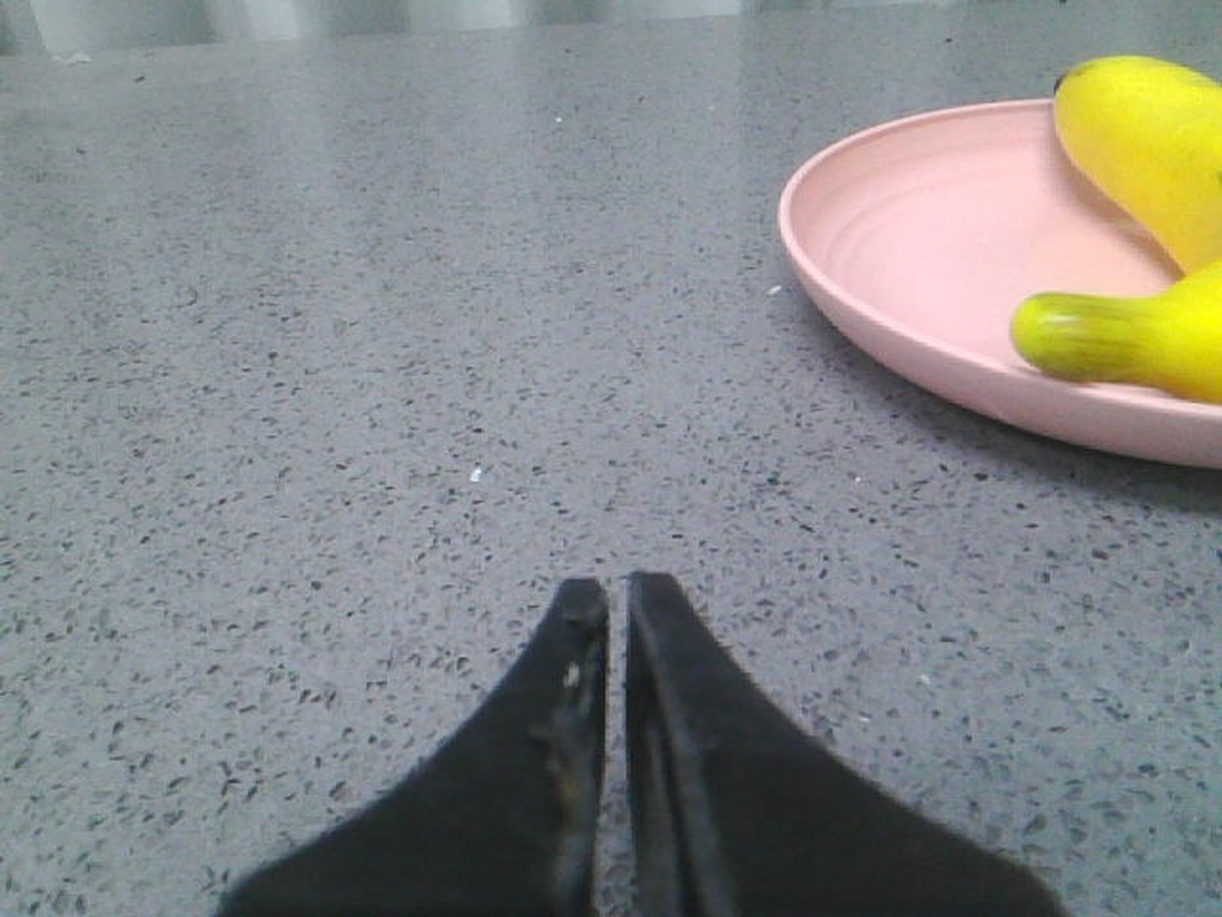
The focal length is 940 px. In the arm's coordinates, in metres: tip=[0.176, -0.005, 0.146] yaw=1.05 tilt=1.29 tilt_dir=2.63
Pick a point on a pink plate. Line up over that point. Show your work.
Pink plate: pixel (917, 249)
Spot straight below the gripper: (607, 869)
Error right in the picture ≈ 0.099 m
Error up in the picture ≈ 0.200 m
Picture right, in the arm's axes = (cos(yaw), sin(yaw)) = (cos(1.05), sin(1.05)) = (0.498, 0.867)
Picture up, in the arm's axes = (-sin(yaw), cos(yaw)) = (-0.867, 0.498)
Move = error right × picture right + error up × picture up = 0.099 × (0.498, 0.867) + 0.200 × (-0.867, 0.498) = (-0.124, 0.185) m
Target = tip + move = (0.176, -0.005) + (-0.124, 0.185) = (0.052, 0.180) m
Length of the move = √((-0.124)² + 0.185²) = 0.223 m
Lined up before moving (within 0.02 m)? 0.223 ≥ 0.02, so no
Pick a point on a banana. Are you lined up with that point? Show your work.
Banana: pixel (1158, 161)
Spot straight below the gripper: (607, 869)
Error right in the picture ≈ 0.154 m
Error up in the picture ≈ 0.180 m
Picture right, in the arm's axes = (cos(yaw), sin(yaw)) = (cos(1.05), sin(1.05)) = (0.498, 0.867)
Picture up, in the arm's axes = (-sin(yaw), cos(yaw)) = (-0.867, 0.498)
Move = error right × picture right + error up × picture up = 0.154 × (0.498, 0.867) + 0.180 × (-0.867, 0.498) = (-0.079, 0.223) m
Target = tip + move = (0.176, -0.005) + (-0.079, 0.223) = (0.097, 0.218) m
Length of the move = √((-0.079)² + 0.223²) = 0.237 m
Lined up (within 0.02 m)? 0.237 ≥ 0.02, so no
